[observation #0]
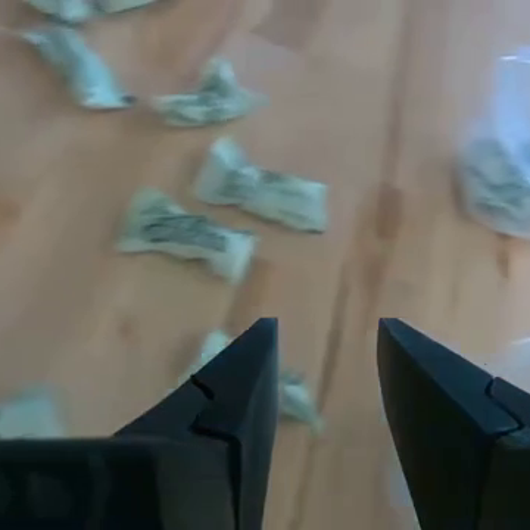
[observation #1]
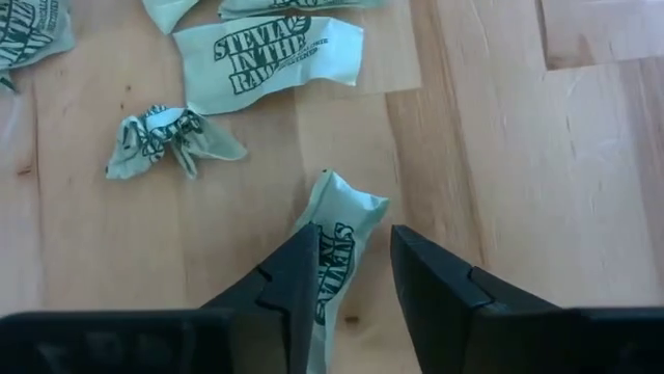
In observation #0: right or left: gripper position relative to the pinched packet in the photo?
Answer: Right
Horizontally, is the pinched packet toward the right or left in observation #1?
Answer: Left
